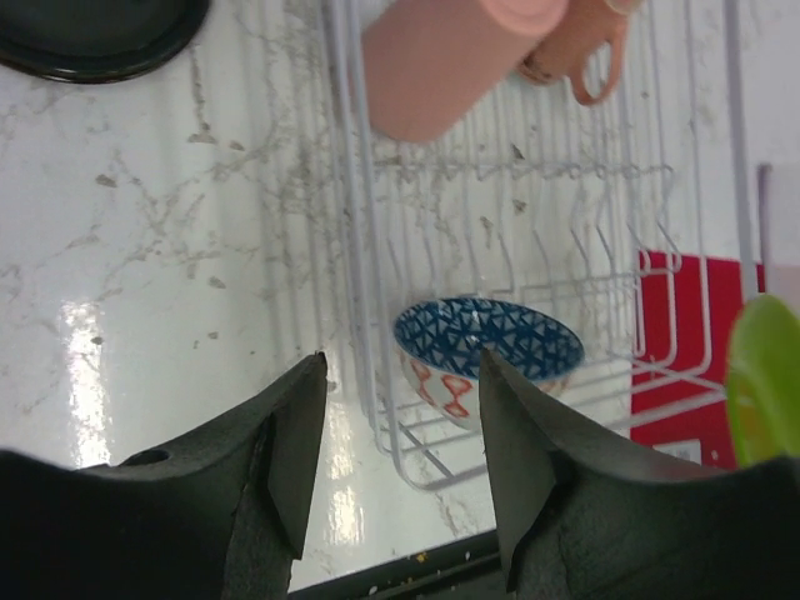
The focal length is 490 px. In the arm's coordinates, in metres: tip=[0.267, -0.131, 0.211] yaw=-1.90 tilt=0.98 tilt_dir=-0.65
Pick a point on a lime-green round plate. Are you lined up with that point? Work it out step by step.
Lime-green round plate: at (763, 384)
Spot straight below the gripper: (278, 338)
Gap right in the picture ~ 0.136 m
Gap up in the picture ~ -0.012 m
Picture right, in the arm's axes = (cos(yaw), sin(yaw)) = (cos(-1.90), sin(-1.90)) = (-0.323, -0.946)
Picture up, in the arm's axes = (-sin(yaw), cos(yaw)) = (0.946, -0.323)
Move = gap right * picture right + gap up * picture up = 0.136 * (-0.323, -0.946) + (-0.012) * (0.946, -0.323) = (-0.055, -0.125) m
Goal = tip + move = (0.267, -0.131) + (-0.055, -0.125) = (0.212, -0.256) m
Length of the move = sqrt((-0.055)**2 + (-0.125)**2) = 0.137 m
Lined up (within 0.02 m)? 0.137 >= 0.02, so no
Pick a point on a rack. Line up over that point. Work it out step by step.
Rack: at (540, 206)
Spot straight below the gripper: (278, 338)
Gap right in the picture ~ 0.221 m
Gap up in the picture ~ 0.109 m
Picture right, in the arm's axes = (cos(yaw), sin(yaw)) = (cos(-1.90), sin(-1.90)) = (-0.323, -0.946)
Picture up, in the arm's axes = (-sin(yaw), cos(yaw)) = (0.946, -0.323)
Move = gap right * picture right + gap up * picture up = 0.221 * (-0.323, -0.946) + 0.109 * (0.946, -0.323) = (0.032, -0.244) m
Goal = tip + move = (0.267, -0.131) + (0.032, -0.244) = (0.299, -0.375) m
Length of the move = sqrt(0.032**2 + (-0.244)**2) = 0.246 m
Lined up before the move (within 0.02 m)? 0.246 >= 0.02, so no
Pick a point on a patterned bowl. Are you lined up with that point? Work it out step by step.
Patterned bowl: at (440, 334)
Spot straight below the gripper: (278, 338)
Gap right in the picture ~ 0.109 m
Gap up in the picture ~ 0.001 m
Picture right, in the arm's axes = (cos(yaw), sin(yaw)) = (cos(-1.90), sin(-1.90)) = (-0.323, -0.946)
Picture up, in the arm's axes = (-sin(yaw), cos(yaw)) = (0.946, -0.323)
Move = gap right * picture right + gap up * picture up = 0.109 * (-0.323, -0.946) + 0.001 * (0.946, -0.323) = (-0.034, -0.103) m
Goal = tip + move = (0.267, -0.131) + (-0.034, -0.103) = (0.233, -0.234) m
Length of the move = sqrt((-0.034)**2 + (-0.103)**2) = 0.108 m
Lined up (within 0.02 m)? 0.108 >= 0.02, so no
